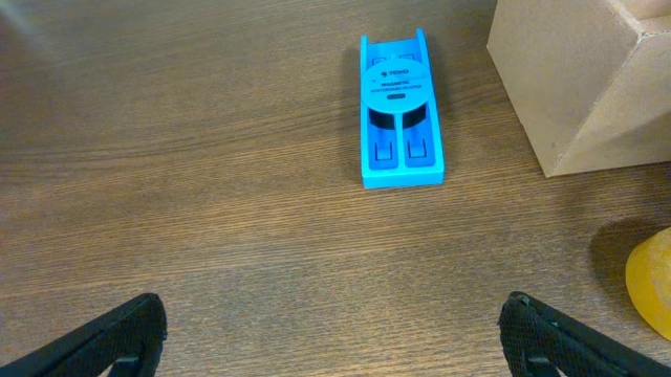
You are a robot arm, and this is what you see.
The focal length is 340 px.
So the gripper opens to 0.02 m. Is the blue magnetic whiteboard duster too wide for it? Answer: yep
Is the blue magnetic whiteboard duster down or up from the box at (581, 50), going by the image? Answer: down
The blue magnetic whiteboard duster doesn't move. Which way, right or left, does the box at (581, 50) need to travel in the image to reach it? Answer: left
